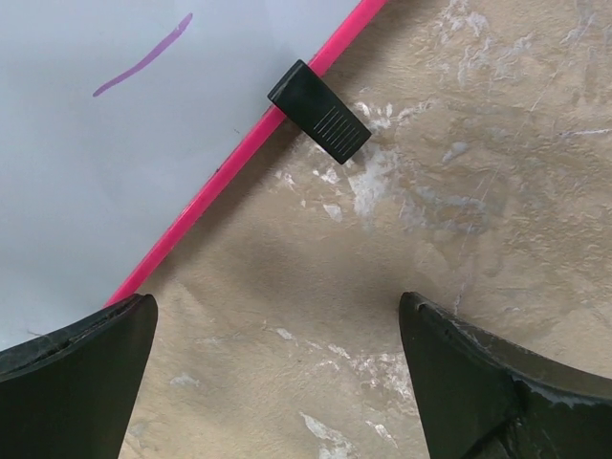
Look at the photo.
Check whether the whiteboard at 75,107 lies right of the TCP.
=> No
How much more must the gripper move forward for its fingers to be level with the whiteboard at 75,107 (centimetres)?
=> 5.7 cm
